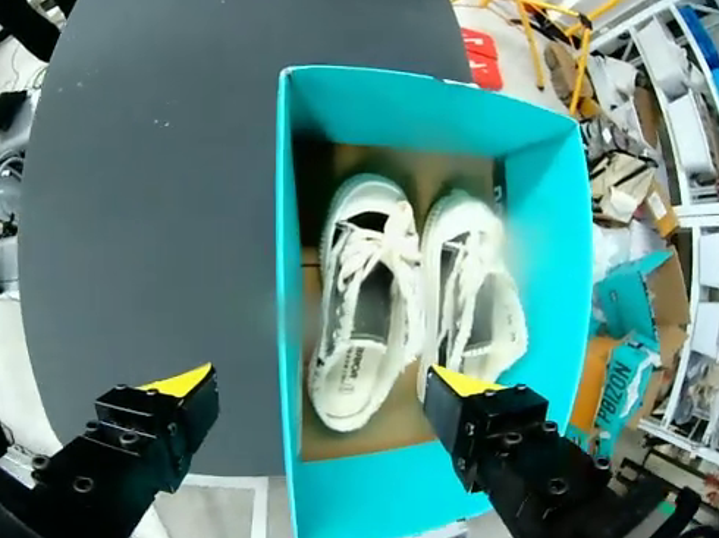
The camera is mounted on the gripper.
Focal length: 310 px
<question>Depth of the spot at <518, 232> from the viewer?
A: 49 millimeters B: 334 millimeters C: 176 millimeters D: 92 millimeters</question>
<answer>B: 334 millimeters</answer>
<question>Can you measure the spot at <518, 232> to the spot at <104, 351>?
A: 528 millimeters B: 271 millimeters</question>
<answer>A: 528 millimeters</answer>
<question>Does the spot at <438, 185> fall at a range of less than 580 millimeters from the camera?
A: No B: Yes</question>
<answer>B: Yes</answer>
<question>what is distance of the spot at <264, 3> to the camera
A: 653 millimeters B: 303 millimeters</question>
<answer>B: 303 millimeters</answer>
